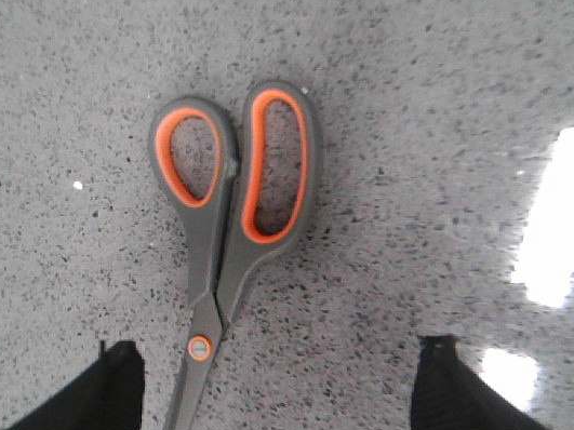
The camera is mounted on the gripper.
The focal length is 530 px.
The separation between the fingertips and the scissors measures twelve centimetres.
